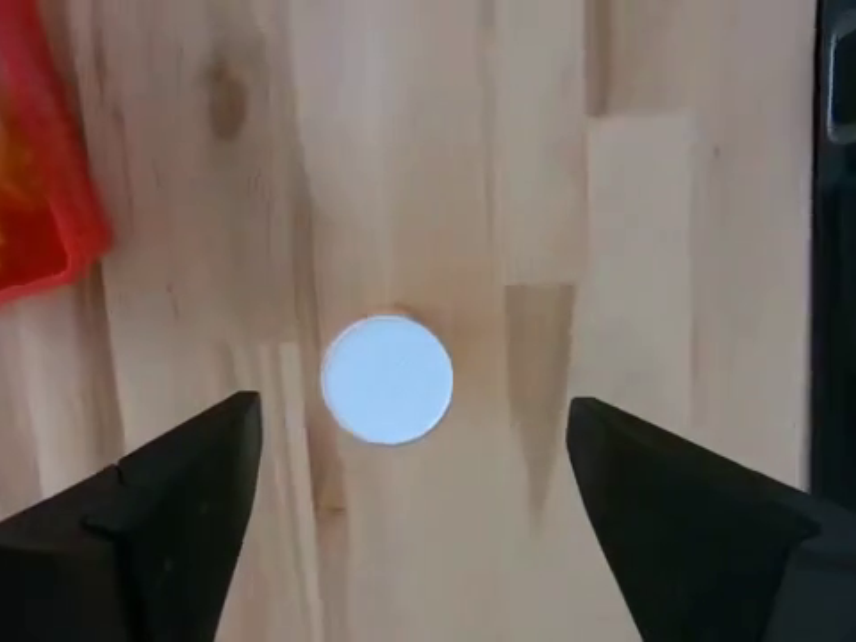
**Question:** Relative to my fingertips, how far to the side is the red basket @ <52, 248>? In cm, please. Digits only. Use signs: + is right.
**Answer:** -13.0

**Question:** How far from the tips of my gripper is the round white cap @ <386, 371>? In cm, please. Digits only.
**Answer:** 8.8

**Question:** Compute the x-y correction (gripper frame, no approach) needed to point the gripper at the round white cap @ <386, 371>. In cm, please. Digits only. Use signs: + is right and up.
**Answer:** -0.5, -2.7

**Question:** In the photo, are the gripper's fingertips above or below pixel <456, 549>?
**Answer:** above

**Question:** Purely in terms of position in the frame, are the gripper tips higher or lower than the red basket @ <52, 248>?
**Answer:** lower

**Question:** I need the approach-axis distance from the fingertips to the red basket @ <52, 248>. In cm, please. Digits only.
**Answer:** 11.5

